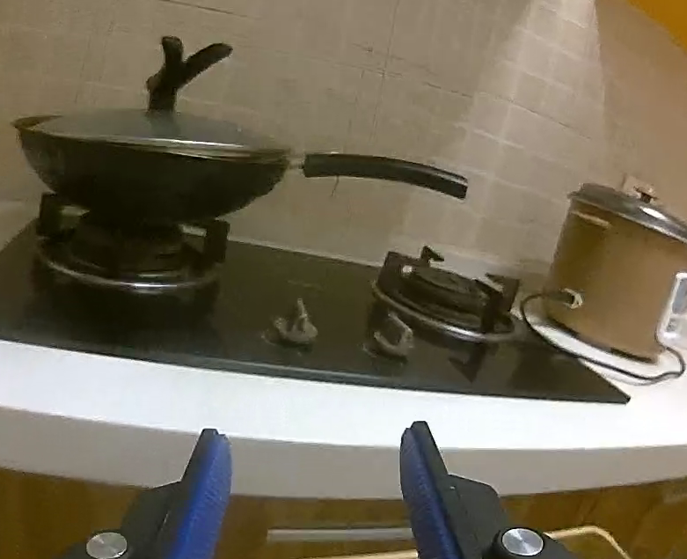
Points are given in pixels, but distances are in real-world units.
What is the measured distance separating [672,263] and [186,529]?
2.802ft

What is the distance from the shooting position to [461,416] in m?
0.442

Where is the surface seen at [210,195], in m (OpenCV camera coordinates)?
(-0.128, -0.082, 0.513)

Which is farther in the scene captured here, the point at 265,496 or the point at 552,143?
the point at 552,143

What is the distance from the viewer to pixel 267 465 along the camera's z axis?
344 mm

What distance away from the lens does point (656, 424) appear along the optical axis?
53.7 cm

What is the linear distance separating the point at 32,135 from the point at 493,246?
85.5cm

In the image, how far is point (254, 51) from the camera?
0.812 metres

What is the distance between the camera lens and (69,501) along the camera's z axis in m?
0.325

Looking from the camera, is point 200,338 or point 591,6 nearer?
point 200,338

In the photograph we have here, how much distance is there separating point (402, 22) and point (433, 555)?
36.53 inches

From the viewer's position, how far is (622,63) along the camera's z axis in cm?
101.9

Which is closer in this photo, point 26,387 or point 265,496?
point 26,387

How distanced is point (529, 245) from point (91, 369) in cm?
93.1

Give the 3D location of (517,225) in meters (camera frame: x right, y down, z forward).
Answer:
(0.353, -0.111, 1.058)

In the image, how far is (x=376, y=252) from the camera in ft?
3.230

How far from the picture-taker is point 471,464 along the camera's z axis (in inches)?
15.75

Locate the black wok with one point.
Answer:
(151, 166)
